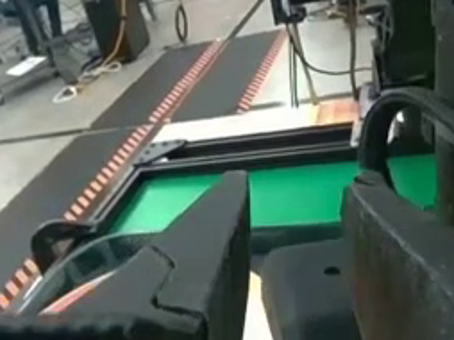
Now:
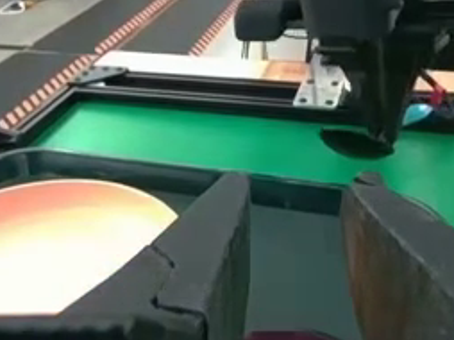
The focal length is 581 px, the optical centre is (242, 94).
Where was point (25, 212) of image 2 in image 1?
hidden
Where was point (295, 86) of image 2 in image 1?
[349, 126]
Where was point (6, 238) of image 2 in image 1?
hidden
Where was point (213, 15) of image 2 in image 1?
[256, 63]
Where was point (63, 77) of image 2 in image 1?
[124, 152]
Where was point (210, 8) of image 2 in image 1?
[251, 58]
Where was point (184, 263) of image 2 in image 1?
on the gripper
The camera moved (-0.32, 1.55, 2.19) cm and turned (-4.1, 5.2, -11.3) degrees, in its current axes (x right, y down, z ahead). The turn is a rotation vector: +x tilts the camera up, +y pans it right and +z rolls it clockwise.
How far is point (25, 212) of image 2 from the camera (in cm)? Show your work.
In image 1: hidden, so can't triangulate
Depth ≈ 48.1 cm
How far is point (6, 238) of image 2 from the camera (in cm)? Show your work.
In image 1: hidden, so can't triangulate
Depth ≈ 46.7 cm
